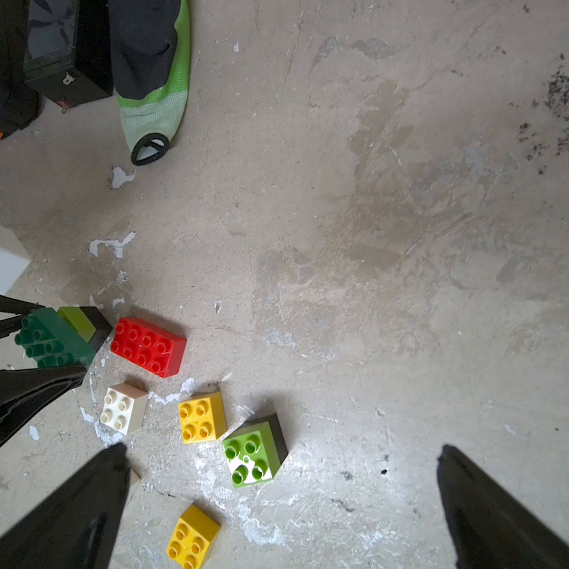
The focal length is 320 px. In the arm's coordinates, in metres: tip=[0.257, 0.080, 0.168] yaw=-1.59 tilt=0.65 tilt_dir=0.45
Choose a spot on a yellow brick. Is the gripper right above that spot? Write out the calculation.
Yellow brick: pixel (200, 411)
Spot straight below the gripper: (345, 376)
Error right in the picture ≈ -0.114 m
Error up in the picture ≈ -0.030 m
Picture right, in the arm's axes = (cos(yaw), sin(yaw)) = (cos(-1.59), sin(-1.59)) = (-0.019, -1.000)
Picture up, in the arm's axes = (-sin(yaw), cos(yaw)) = (1.000, -0.019)
Move = error right × picture right + error up × picture up = -0.114 × (-0.019, -1.000) + (-0.030) × (1.000, -0.019) = (-0.028, 0.115) m
New position = tip + move = (0.257, 0.080) + (-0.028, 0.115) = (0.229, 0.195) m
Distance to move = √((-0.028)² + 0.115²) = 0.118 m
Lined up (within 0.02 m)? 0.118 ≥ 0.02, so no
